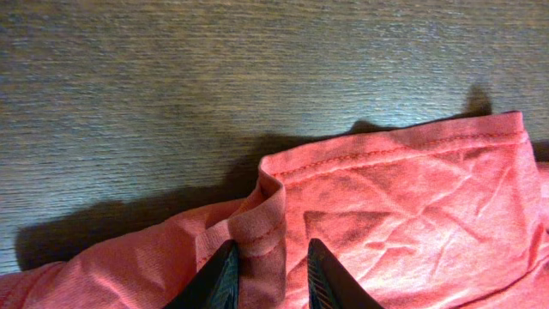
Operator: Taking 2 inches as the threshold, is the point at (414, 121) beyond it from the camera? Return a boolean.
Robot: true
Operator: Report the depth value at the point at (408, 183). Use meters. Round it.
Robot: approximately 0.12 meters
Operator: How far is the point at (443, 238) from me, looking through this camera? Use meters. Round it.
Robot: approximately 0.14 meters
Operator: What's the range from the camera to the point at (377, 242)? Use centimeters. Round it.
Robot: approximately 13 centimeters
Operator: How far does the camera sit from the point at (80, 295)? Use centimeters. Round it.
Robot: approximately 10 centimeters
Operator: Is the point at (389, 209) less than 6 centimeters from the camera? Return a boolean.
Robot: false
